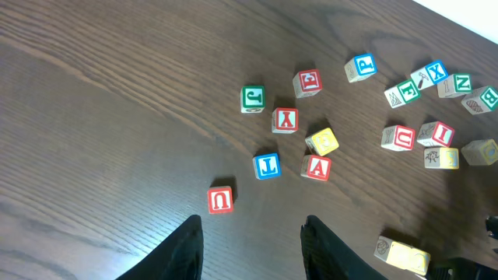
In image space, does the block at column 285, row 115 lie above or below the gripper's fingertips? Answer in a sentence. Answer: The block at column 285, row 115 appears above the gripper's fingertips in the image.
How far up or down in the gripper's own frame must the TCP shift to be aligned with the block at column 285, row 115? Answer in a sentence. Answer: It's 1.9 in down in the gripper's frame.
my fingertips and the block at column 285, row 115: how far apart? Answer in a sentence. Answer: I estimate 10.2 in.
